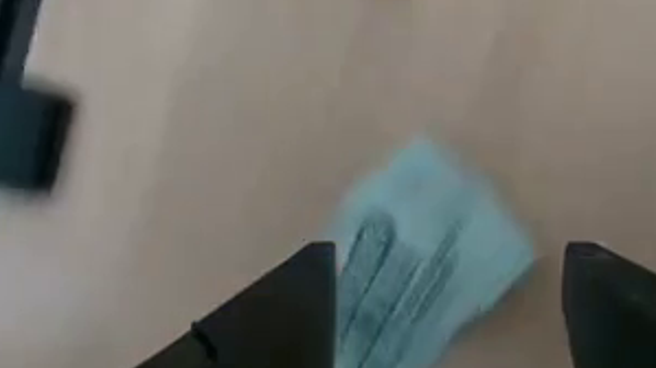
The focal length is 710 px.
Along the camera's viewing axis, point 314,38 is 143 mm out.
distance from point 314,38 to point 231,64 is roughly 20 mm
The camera sees point 231,60 at a depth of 151 mm.
Taking point 536,253 as the reference, point 259,226 is farther away by 25 mm.
Relative to the camera, point 231,64 sits at a depth of 151 mm.
The photo places point 488,193 at a depth of 125 mm.
